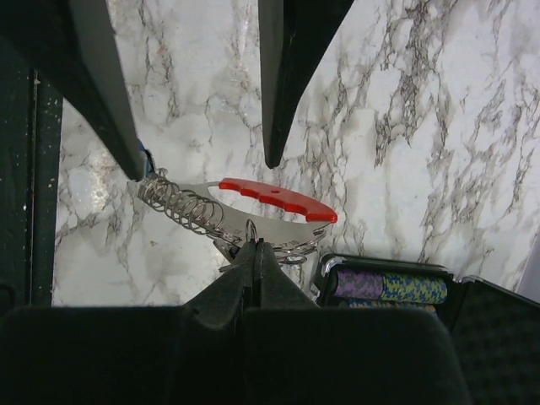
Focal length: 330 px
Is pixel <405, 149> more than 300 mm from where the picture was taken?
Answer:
yes
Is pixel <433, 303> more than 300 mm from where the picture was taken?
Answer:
yes
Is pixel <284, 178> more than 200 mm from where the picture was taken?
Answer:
yes
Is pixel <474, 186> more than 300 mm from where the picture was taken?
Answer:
yes
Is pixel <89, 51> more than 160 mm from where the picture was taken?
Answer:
no
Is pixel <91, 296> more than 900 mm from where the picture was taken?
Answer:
no
